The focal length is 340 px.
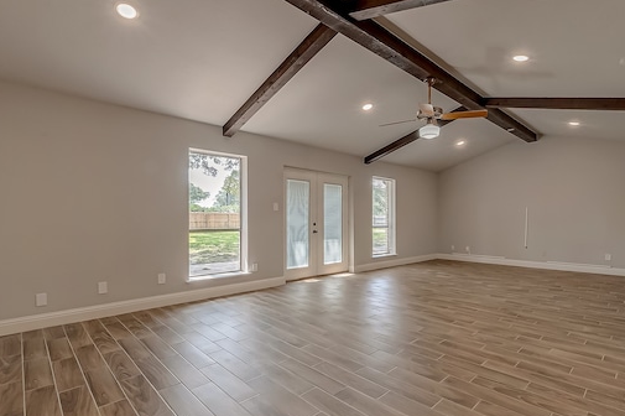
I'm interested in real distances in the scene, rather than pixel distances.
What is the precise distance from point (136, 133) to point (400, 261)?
6.33 meters

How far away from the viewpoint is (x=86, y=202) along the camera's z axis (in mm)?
4085

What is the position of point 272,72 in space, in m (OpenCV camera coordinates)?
(-0.45, -1.56, 4.01)

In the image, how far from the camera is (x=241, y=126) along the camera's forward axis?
17.1ft

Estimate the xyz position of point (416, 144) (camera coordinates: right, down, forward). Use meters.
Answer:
(2.22, -1.33, 7.09)

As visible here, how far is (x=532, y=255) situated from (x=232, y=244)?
6.85 meters

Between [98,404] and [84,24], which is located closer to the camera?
[98,404]

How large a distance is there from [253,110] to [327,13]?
6.62 feet

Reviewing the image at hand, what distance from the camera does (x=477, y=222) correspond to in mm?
8658

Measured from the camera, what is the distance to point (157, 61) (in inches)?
143

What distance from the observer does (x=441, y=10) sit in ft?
9.74

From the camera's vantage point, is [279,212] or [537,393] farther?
[279,212]

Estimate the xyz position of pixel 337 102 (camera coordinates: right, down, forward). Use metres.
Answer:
(0.37, -1.51, 4.90)

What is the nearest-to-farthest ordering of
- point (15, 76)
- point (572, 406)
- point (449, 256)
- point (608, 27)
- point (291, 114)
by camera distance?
1. point (572, 406)
2. point (608, 27)
3. point (15, 76)
4. point (291, 114)
5. point (449, 256)

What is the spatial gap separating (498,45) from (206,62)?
3028mm

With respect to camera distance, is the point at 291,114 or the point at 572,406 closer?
the point at 572,406

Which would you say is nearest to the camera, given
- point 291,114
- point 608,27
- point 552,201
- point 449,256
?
point 608,27

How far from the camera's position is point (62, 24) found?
9.96 feet

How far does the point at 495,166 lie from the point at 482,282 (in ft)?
12.2

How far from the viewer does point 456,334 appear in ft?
10.8

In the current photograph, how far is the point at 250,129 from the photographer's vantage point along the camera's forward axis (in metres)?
5.50

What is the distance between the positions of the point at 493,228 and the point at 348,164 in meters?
4.25

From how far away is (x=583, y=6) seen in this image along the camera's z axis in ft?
8.35
